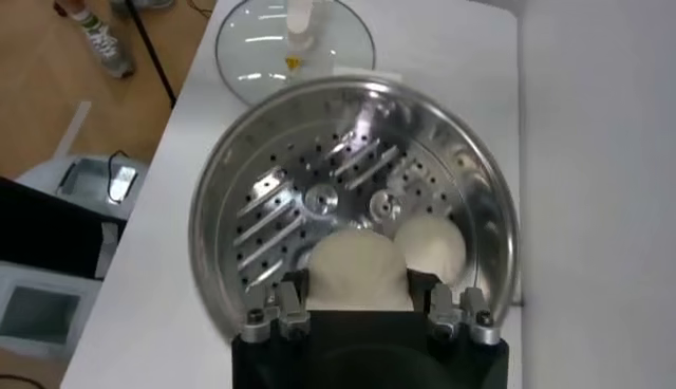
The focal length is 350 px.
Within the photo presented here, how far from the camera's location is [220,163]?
1.053 feet

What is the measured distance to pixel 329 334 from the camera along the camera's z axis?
0.493ft

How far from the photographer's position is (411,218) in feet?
1.19

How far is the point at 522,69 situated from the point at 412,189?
461 millimetres

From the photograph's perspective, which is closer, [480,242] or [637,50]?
[480,242]

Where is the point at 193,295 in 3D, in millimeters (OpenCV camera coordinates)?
(-203, 136, 471)

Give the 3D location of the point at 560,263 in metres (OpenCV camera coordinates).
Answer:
(0.302, 0.093, 0.474)

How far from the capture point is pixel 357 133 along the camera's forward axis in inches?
16.36

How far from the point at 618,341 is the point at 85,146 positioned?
5.344ft

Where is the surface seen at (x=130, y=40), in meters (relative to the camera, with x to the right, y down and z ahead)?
(-0.920, -0.675, 1.491)

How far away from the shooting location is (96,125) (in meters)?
1.35

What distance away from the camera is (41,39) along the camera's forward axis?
56.60 inches

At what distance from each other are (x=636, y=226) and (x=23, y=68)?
1.98 metres

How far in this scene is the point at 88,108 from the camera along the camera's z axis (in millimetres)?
1367

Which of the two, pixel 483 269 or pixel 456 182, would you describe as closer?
pixel 483 269

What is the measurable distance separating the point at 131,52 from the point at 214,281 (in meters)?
1.55

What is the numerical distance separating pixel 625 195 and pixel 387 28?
487 mm

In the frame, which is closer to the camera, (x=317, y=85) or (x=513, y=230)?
(x=513, y=230)

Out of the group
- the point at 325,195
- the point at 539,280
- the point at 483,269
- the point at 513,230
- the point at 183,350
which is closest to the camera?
the point at 513,230

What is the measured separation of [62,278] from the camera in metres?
0.91

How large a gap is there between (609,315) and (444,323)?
1.167ft

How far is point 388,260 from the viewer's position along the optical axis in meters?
0.23

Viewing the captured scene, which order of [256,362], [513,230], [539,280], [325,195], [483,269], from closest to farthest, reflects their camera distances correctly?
[256,362] → [513,230] → [483,269] → [325,195] → [539,280]
